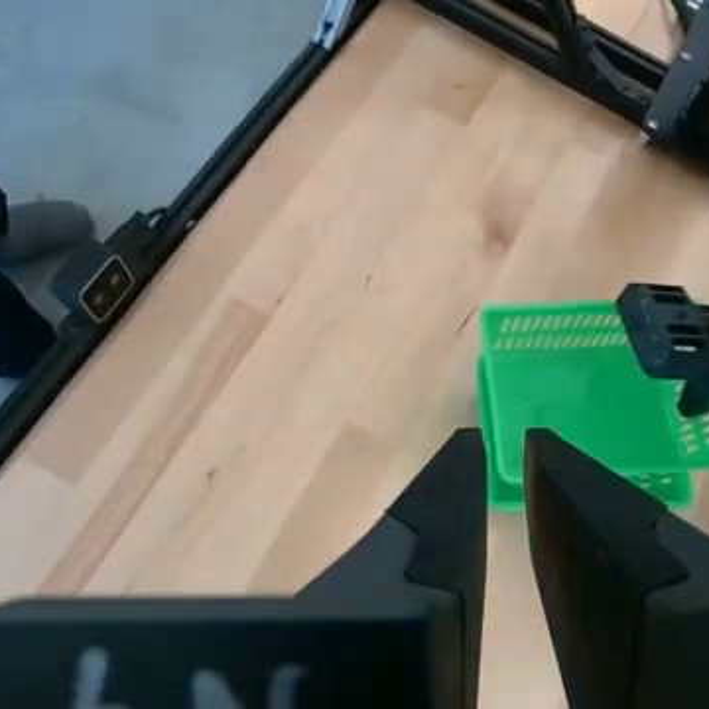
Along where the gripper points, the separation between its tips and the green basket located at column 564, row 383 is 35.1 centimetres.
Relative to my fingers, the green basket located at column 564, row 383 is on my right.
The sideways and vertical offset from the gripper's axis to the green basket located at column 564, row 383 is 8.9 centimetres to the right and 13.6 centimetres down.
